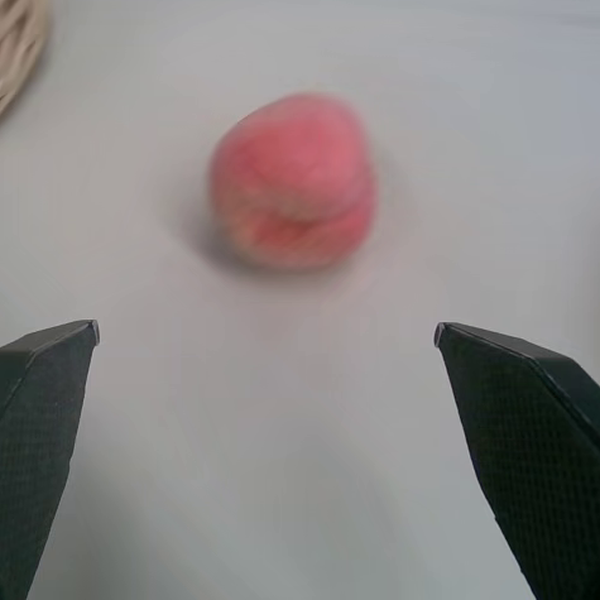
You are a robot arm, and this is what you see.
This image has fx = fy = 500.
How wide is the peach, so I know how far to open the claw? 5.4 cm
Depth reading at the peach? 15.3 cm
